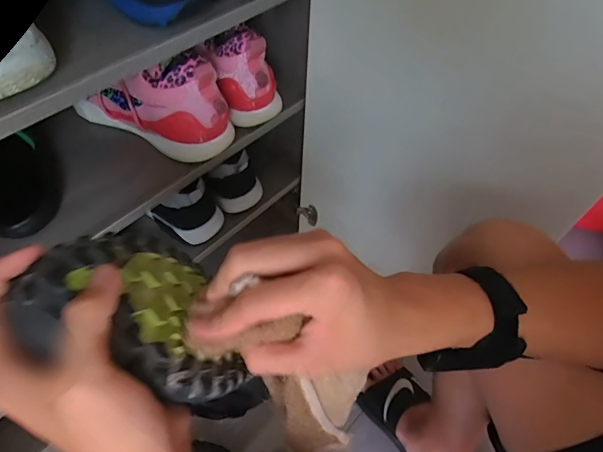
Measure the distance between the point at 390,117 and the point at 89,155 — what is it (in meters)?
0.430

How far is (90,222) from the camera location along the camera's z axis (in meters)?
0.582

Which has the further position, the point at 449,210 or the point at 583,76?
the point at 449,210

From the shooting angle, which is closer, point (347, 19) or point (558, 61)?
point (558, 61)

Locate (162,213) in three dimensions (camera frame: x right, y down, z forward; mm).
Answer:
(-230, -21, 679)

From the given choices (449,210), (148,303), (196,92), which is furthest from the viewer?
(449,210)

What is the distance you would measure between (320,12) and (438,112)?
0.201 metres

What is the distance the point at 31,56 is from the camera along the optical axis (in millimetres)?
332

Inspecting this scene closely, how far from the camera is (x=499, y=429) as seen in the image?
44.0 cm

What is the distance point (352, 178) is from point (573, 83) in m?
0.353

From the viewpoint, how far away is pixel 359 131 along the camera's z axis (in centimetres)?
64.0

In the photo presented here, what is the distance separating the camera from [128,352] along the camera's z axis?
0.225m

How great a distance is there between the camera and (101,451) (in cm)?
20.2

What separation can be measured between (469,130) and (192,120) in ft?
1.182

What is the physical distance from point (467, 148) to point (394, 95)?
0.124 m

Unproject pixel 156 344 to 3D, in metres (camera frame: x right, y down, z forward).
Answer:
(-0.084, 0.068, 0.237)

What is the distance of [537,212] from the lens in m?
0.587

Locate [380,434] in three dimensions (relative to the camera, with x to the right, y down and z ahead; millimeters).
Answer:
(146, 389, 766)

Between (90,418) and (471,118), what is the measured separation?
512 mm

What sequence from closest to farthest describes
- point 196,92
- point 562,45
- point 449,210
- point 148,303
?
1. point 148,303
2. point 562,45
3. point 196,92
4. point 449,210

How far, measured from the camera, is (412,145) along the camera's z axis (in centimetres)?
60.7

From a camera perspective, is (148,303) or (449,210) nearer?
(148,303)

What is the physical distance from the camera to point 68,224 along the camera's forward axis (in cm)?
56.5
